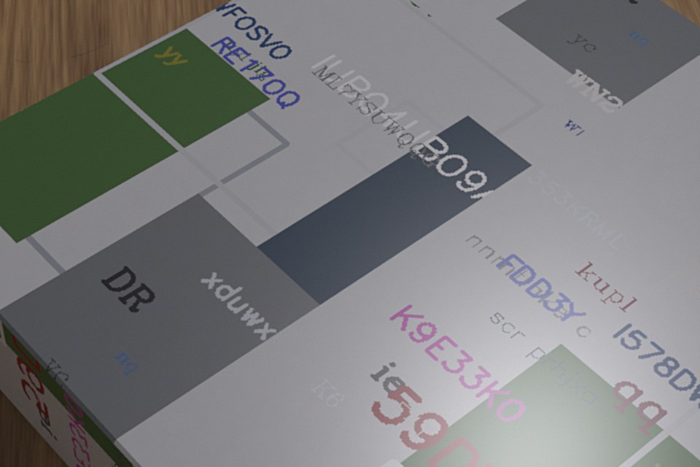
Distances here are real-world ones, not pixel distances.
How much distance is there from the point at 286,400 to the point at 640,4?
0.160 m

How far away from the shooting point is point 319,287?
0.350 metres

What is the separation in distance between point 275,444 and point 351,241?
5.8 centimetres

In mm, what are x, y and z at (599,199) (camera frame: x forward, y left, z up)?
(371, -59, 8)

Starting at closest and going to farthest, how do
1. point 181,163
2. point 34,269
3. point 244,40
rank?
point 34,269 < point 181,163 < point 244,40

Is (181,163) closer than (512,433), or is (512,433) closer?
(512,433)

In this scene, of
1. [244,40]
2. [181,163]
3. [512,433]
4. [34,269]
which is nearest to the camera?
[512,433]

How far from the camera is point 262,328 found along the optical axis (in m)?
0.342

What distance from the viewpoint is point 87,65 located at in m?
0.446

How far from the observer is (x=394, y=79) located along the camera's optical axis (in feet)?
1.298

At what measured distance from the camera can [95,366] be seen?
1.093 ft

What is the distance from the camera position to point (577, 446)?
32.4cm

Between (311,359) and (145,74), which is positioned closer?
(311,359)

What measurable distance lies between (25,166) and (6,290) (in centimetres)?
3.8

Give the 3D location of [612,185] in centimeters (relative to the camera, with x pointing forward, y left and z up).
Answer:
(37.4, -6.3, 1.1)

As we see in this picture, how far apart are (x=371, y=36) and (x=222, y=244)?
0.080 meters

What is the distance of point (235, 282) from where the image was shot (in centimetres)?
35.0

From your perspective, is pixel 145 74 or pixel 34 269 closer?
pixel 34 269

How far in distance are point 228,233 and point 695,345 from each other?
0.107 meters

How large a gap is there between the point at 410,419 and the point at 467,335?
26 millimetres

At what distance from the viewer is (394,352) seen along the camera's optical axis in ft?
1.111

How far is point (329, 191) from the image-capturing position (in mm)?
369

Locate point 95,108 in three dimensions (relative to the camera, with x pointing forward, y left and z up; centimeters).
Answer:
(38.5, 6.2, 3.1)
